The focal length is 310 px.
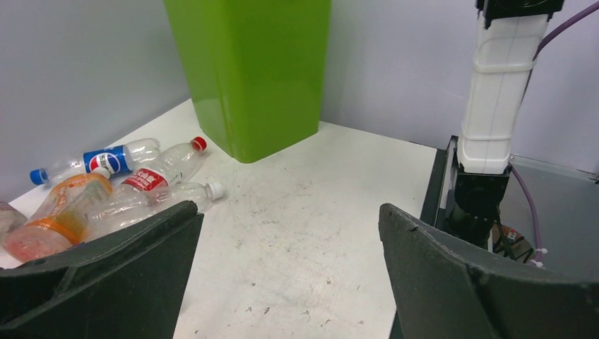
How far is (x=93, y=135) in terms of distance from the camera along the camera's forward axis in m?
0.69

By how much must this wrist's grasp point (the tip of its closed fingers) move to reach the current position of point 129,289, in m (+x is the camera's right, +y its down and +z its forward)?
(-0.044, 0.017, -0.061)

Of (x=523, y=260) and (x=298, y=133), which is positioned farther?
(x=298, y=133)

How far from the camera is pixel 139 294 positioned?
0.09 metres

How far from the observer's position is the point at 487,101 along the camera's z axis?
13.70 inches

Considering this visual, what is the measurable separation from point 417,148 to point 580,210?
31.4cm

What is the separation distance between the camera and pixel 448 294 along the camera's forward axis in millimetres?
79

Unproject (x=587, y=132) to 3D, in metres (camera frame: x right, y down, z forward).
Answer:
(0.578, -0.082, 0.603)

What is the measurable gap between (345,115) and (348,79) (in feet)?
0.33

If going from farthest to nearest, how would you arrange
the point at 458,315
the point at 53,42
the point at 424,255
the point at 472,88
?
the point at 53,42 → the point at 472,88 → the point at 424,255 → the point at 458,315

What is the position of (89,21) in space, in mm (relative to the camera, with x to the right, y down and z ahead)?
(-426, -310, 617)

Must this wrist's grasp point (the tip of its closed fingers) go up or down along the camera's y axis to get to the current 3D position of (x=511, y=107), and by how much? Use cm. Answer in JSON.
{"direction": "up", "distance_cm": 9.2}

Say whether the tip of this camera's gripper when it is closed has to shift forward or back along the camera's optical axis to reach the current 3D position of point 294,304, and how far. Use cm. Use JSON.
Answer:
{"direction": "forward", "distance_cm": 26.7}

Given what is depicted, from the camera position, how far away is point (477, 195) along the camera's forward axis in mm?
411

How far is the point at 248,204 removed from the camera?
22.32 inches

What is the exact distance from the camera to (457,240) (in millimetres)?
96

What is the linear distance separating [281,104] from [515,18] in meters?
0.42

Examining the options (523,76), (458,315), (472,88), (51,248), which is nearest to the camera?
(458,315)

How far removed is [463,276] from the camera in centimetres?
7.2

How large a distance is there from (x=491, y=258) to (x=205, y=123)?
713 mm

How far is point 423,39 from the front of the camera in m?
0.65

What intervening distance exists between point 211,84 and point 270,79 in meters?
0.12

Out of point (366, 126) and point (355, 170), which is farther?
point (366, 126)

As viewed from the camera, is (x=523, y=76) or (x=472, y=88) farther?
(x=472, y=88)

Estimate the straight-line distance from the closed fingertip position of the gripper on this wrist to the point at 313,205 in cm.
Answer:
41.9

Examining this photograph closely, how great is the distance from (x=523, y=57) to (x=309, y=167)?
1.360 feet

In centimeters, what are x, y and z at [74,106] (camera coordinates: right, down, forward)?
(-47.1, -14.1, 63.8)
